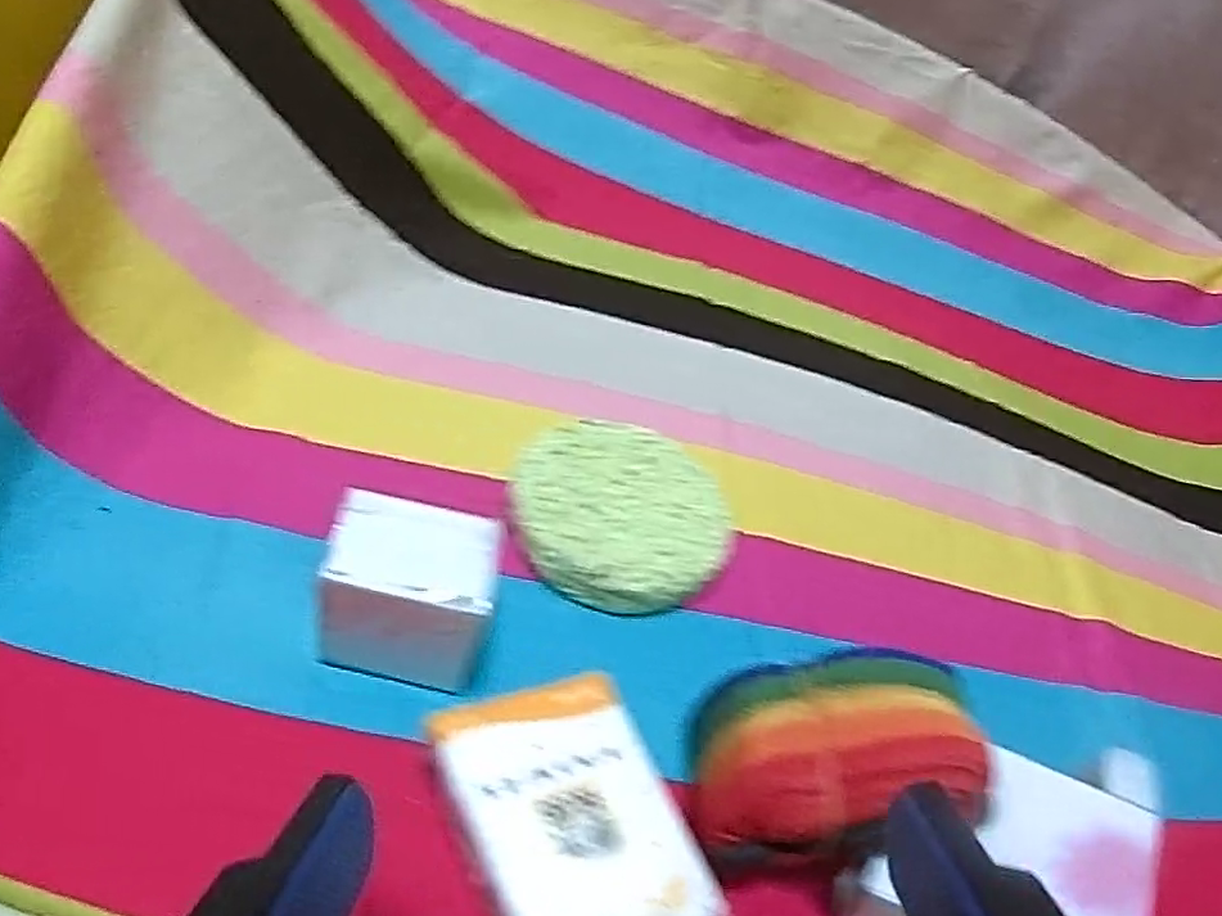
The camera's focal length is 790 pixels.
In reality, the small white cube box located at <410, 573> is 45 mm wide.
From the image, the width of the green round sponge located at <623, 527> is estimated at 76 mm.
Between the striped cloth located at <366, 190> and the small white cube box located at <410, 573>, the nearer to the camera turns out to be the small white cube box.
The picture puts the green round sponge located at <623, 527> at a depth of 258 mm.
